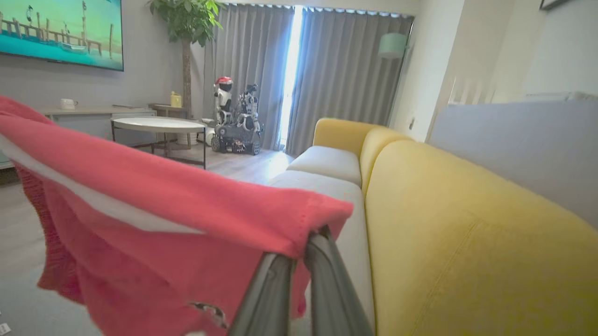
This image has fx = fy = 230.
1. What's the camera's distance to the surface at (x=324, y=94)?
345cm
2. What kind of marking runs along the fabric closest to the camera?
A white stripe runs along the red-pink fabric.
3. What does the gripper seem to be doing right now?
It seems to be holding up a piece of cloth, perhaps to move or tidy it.
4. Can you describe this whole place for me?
It's a living room with a yellow sofa with pale grey seat cushions on the right and a wall-mounted screen showing a colourful picture on the left. Toward the back are a light-topped table, a leafy plant, and black-and-white robot-like machines in front of closed grey curtains. In the foreground, a gripper holds a red-pink cloth.
